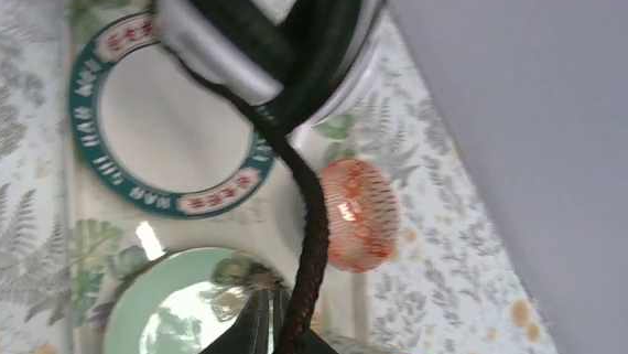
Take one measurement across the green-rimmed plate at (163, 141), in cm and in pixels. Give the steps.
Actual size ≈ 18.8 cm
Opposite edges: (82, 52), (229, 209)
Size in pixels = √((229 - 82)² + (209 - 52)²) = 215 px
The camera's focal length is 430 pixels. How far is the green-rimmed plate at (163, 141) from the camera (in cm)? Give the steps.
Depth = focal length · actual size / size in pixels = 430 · 18.8 / 215 = 37.6 cm
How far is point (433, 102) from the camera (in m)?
0.59
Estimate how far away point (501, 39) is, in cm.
50.3
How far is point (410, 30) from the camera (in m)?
0.58
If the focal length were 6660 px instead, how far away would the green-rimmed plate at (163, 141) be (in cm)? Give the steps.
Depth = focal length · actual size / size in pixels = 6660 · 18.8 / 215 = 582.4 cm
